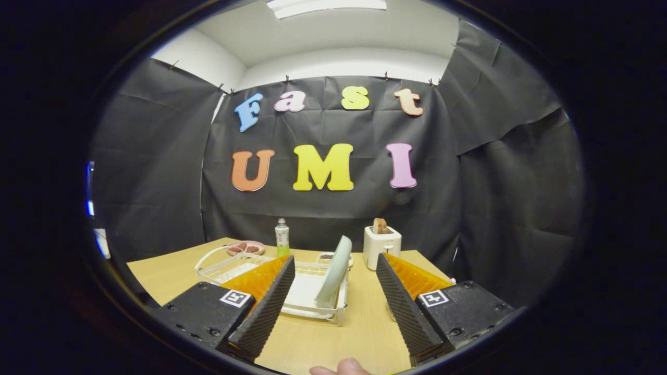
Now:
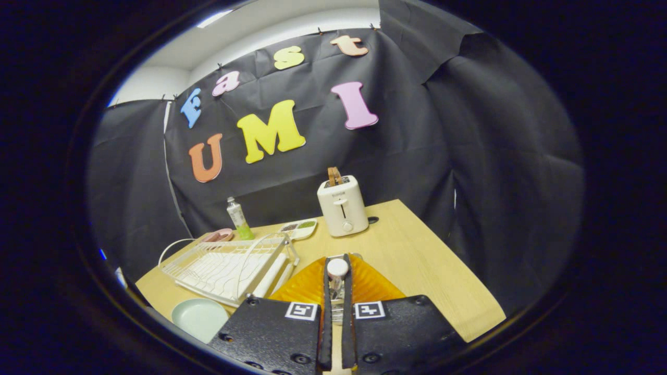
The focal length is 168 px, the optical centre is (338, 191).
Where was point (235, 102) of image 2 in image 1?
[297, 126]
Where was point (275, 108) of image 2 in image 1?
[335, 148]
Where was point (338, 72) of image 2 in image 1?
[395, 129]
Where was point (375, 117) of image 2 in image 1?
[414, 181]
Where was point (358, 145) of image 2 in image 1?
[394, 201]
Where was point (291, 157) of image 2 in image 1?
[336, 196]
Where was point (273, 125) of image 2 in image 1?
[328, 163]
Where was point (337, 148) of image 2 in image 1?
[378, 200]
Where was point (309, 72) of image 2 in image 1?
[370, 121]
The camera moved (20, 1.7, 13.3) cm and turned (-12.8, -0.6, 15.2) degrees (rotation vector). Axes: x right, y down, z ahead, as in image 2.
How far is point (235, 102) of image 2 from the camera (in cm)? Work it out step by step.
Same point in image 1: (297, 126)
Lens distortion: too large to triangulate
Depth ≈ 65.1 cm
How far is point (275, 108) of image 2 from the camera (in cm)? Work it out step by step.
Same point in image 1: (335, 148)
Lens distortion: too large to triangulate
Depth ≈ 66.9 cm
